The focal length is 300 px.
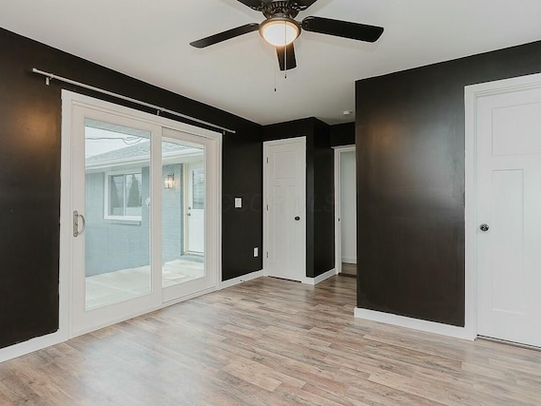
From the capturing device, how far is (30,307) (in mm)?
2464

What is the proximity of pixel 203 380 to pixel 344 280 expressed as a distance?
3115 mm

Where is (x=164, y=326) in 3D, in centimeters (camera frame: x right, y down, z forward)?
(-103, 120, 296)

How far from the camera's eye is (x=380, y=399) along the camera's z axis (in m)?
1.82

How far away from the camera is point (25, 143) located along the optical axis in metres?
2.46

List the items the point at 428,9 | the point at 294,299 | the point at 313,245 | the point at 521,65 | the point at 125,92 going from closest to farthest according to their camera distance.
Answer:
the point at 428,9
the point at 521,65
the point at 125,92
the point at 294,299
the point at 313,245

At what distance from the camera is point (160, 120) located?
344 centimetres

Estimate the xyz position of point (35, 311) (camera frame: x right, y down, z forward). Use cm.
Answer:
(-190, 88, 249)

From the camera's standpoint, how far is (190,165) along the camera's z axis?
13.0 feet

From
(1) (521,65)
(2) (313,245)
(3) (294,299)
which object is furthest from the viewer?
(2) (313,245)

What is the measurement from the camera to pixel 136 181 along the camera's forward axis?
3318mm

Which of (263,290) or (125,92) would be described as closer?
(125,92)

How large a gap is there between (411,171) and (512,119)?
900mm

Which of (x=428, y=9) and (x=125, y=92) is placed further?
(x=125, y=92)

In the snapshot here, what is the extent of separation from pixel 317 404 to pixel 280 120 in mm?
3888

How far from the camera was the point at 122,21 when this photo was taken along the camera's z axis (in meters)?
2.20

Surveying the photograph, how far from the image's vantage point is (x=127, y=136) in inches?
126

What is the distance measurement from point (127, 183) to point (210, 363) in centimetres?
202

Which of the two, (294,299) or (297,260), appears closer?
(294,299)

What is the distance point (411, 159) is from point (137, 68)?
281 cm

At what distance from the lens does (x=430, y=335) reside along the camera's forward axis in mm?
2732

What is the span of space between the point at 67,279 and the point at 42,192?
769mm

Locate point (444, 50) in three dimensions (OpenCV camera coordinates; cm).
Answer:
(150, -131, 257)
